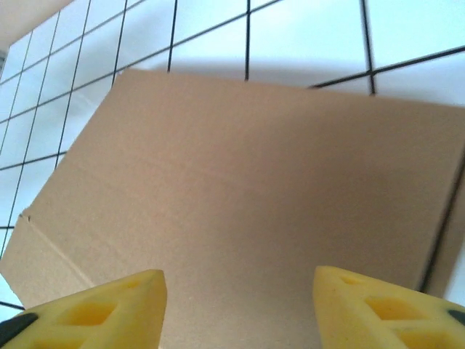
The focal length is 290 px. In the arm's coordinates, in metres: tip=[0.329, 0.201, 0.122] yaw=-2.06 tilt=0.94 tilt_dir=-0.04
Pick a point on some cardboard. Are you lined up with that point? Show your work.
Cardboard: at (229, 185)
Spot straight below the gripper: (327, 281)
Gap right in the picture ≈ -0.034 m
Gap up in the picture ≈ 0.054 m
Picture right, in the arm's axes = (cos(yaw), sin(yaw)) = (cos(-2.06), sin(-2.06)) = (-0.470, -0.883)
Picture up, in the arm's axes = (-sin(yaw), cos(yaw)) = (0.883, -0.470)
Move = gap right × picture right + gap up × picture up = -0.034 × (-0.470, -0.883) + 0.054 × (0.883, -0.470) = (0.064, 0.005) m
New position = tip + move = (0.329, 0.201) + (0.064, 0.005) = (0.393, 0.206) m
Length of the move = √(0.064² + 0.005²) = 0.064 m
Lined up (within 0.02 m)? 0.064 ≥ 0.02, so no
